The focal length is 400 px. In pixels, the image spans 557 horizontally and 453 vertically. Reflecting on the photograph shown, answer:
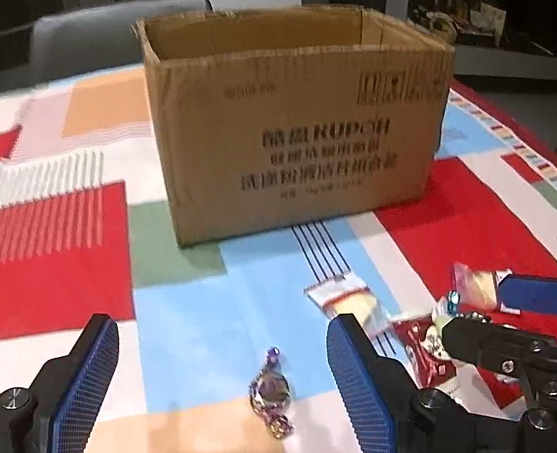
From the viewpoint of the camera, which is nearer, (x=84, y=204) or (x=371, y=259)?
(x=371, y=259)

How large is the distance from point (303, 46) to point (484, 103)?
1.216 ft

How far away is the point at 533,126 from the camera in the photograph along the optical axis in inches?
87.88

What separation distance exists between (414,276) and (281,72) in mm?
184

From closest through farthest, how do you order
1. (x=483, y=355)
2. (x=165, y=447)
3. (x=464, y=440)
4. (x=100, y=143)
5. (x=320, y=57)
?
(x=464, y=440) → (x=483, y=355) → (x=165, y=447) → (x=320, y=57) → (x=100, y=143)

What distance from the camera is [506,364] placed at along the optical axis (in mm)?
126

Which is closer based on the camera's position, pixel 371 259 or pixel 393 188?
pixel 371 259

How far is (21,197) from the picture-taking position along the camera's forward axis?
356mm

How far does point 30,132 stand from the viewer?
460mm

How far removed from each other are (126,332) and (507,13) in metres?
3.269

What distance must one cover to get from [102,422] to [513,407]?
0.873 feet

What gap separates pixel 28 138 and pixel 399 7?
8.757 feet

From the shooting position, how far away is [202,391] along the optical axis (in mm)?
227

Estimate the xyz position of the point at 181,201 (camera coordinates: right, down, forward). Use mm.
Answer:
(-69, -18, 279)

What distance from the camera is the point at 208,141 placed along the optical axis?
0.253m

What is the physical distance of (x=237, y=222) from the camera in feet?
1.021

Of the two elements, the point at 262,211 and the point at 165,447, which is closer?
the point at 165,447

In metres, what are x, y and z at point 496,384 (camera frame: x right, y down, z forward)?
(0.154, 0.108, 0.233)

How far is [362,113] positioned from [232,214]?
124 mm

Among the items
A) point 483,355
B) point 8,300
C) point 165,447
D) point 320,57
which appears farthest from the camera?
point 8,300

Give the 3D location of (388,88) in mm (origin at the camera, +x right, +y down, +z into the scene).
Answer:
(82, -99, 272)

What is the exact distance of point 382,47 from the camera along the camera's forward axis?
0.820 feet

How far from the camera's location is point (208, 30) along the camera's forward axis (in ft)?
1.102
